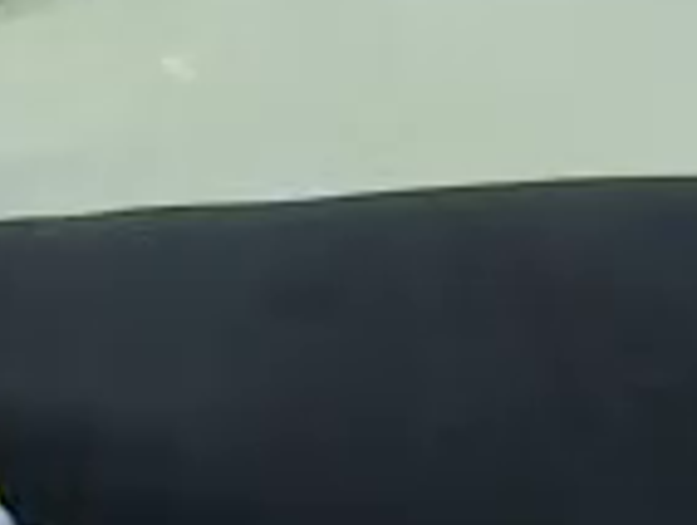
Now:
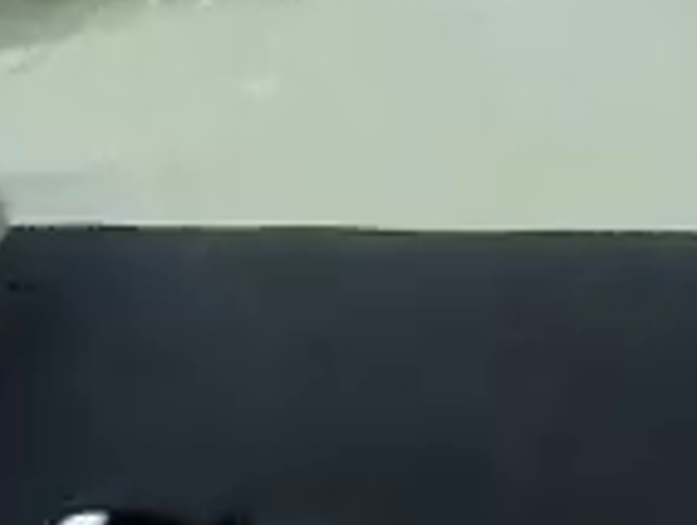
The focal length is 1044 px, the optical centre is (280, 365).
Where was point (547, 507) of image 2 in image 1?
[359, 492]
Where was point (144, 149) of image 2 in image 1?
[57, 134]
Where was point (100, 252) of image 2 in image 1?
out of view
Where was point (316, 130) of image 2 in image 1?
[225, 101]
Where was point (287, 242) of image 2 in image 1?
[117, 230]
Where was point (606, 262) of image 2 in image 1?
[431, 225]
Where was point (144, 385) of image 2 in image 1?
out of view
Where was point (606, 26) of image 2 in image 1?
out of view
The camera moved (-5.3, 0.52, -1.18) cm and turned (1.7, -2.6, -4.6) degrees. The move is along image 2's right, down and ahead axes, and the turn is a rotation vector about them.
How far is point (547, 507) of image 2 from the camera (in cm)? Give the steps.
Match in image 1: (359, 492)
Lens distortion: too large to triangulate
Depth by eye ~ 33.6 cm
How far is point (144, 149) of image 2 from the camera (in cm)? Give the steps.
Match in image 1: (57, 134)
Lens distortion: too large to triangulate
Depth by eye ~ 234.5 cm
